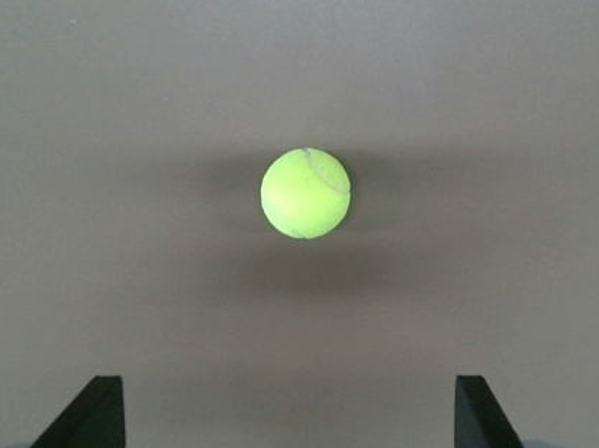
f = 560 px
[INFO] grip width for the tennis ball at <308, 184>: 2.5 inches
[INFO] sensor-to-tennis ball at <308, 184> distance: 15.6 inches
